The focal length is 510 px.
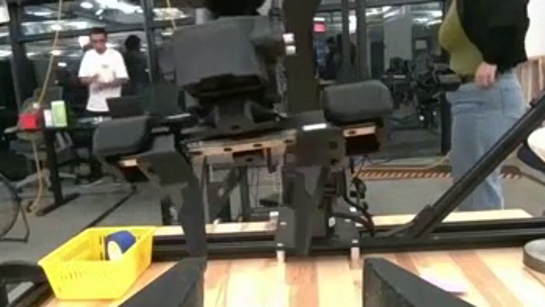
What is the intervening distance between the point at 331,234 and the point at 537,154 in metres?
0.29

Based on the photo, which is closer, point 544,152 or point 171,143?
point 171,143

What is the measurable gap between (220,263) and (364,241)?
21.4 cm

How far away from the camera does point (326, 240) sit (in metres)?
0.75

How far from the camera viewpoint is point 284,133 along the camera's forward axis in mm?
318

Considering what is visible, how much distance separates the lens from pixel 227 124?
313 millimetres

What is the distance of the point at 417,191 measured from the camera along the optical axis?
332.1 cm

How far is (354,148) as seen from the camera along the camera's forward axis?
1.127ft

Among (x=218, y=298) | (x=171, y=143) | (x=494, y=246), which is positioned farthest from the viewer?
(x=494, y=246)

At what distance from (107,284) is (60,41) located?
4612mm

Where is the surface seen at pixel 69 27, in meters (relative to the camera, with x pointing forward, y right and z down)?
(4.715, -1.907, -1.179)

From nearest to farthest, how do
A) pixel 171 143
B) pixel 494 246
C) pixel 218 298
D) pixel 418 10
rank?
pixel 171 143, pixel 218 298, pixel 494 246, pixel 418 10

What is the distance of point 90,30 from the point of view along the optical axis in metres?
4.67

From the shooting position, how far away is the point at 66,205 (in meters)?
4.44

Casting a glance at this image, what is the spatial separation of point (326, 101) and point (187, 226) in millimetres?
112

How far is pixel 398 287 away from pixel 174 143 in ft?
0.81

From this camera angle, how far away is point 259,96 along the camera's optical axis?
12.13 inches

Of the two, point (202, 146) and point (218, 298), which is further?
point (218, 298)

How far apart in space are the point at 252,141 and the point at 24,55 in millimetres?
5060

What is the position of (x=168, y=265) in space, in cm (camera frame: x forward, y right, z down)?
(74.5, -15.7, 16.8)

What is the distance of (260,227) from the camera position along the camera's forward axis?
2.917 feet

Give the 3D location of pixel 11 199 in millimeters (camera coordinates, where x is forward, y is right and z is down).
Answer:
(3407, -1825, 321)

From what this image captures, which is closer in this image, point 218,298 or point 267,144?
point 267,144
